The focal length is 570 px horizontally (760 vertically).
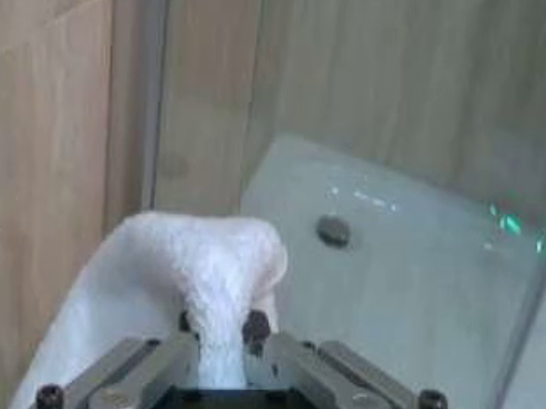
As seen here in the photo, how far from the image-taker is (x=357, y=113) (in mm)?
531

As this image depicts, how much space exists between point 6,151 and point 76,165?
0.104 m

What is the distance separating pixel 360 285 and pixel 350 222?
0.049m

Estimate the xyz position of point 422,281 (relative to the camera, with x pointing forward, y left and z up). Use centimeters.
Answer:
(54.2, -12.9, -5.0)

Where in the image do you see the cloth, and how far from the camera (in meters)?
[181,267], 0.180 meters

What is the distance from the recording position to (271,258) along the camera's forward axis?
20.0 cm

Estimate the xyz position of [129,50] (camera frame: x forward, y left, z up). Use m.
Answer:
(0.498, 0.129, 0.103)

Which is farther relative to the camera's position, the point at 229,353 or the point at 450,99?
the point at 450,99

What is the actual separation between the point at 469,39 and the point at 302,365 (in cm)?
36.5

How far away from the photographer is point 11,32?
371 millimetres

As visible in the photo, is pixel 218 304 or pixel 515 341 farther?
pixel 515 341

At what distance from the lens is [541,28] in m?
0.446

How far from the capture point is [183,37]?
507 millimetres

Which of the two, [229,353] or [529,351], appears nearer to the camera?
[229,353]

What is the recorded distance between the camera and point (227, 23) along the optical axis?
50.1cm

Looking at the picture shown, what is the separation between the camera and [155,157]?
54.4cm

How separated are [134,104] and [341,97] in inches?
7.49

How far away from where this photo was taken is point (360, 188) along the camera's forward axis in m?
0.533
